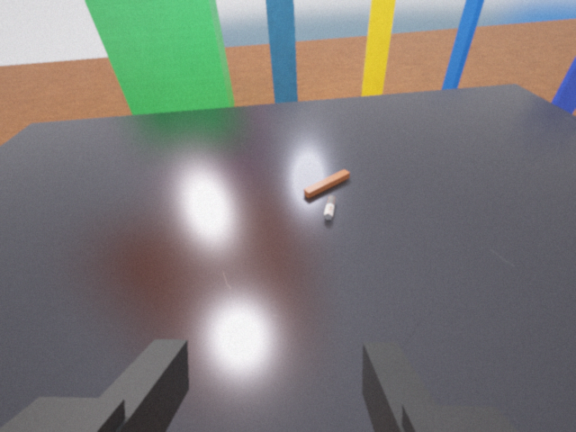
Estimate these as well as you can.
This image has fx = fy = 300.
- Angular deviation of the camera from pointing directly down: 48 degrees
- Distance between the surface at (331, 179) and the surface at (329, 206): 8 cm
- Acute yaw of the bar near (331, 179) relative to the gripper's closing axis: 36 degrees
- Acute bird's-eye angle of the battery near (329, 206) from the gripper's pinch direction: 77 degrees
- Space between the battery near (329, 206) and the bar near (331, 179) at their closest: 3 cm
